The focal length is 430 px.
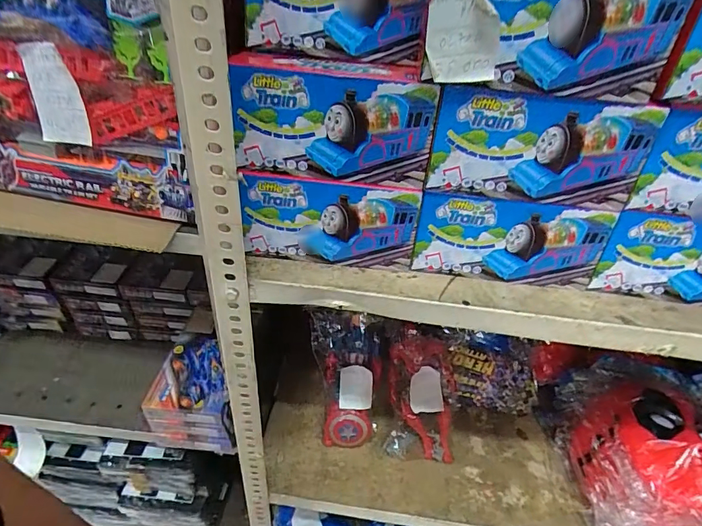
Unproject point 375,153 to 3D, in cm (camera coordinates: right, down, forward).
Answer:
(2.1, -9.7, 38.2)

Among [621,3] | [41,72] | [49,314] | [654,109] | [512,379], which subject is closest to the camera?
[621,3]

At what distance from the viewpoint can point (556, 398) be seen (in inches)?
31.65

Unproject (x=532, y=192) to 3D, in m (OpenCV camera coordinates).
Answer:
(0.166, -0.065, 0.392)

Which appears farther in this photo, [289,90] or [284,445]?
[284,445]

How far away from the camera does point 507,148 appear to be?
1.213 feet

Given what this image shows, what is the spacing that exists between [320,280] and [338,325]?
1.086ft

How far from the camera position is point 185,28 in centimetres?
33.6

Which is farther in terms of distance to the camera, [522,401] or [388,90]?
[522,401]

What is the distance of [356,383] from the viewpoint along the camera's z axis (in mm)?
729

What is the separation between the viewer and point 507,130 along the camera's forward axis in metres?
0.360

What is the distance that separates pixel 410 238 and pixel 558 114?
0.167m

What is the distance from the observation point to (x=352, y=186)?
0.404 m

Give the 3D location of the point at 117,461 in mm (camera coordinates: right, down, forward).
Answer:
(-454, 386, 835)

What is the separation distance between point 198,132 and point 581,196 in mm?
339

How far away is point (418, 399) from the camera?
0.712 m

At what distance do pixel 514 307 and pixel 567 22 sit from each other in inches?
9.59

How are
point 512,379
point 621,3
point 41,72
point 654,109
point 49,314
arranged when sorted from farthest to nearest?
point 49,314, point 512,379, point 41,72, point 654,109, point 621,3

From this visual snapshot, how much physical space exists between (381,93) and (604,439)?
621 mm

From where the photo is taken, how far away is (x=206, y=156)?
359 millimetres

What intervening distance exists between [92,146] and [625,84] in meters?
0.554

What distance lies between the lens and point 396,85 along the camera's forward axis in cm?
35.0

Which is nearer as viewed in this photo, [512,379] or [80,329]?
[512,379]
